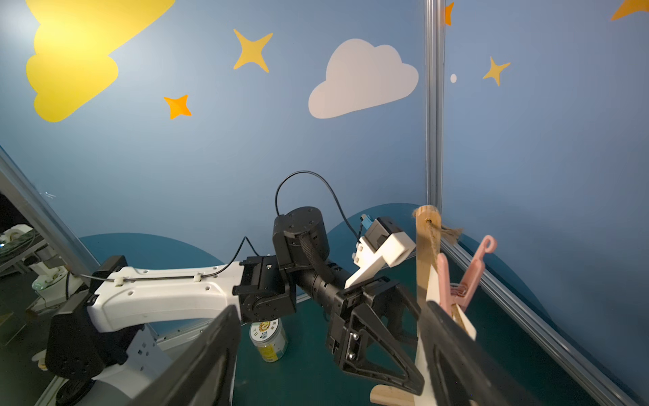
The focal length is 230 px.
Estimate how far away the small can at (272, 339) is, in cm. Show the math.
Real span ≈ 8.0 cm
Endpoints: (254, 344), (285, 336)
Apparent span = √((285 - 254)² + (344 - 336)²) = 32 px
Distance from the camera = focal length × real span / apparent span = 230 × 8.0 / 32 = 57.5 cm
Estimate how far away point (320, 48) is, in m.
0.52
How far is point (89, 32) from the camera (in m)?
0.42
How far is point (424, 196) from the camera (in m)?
0.75
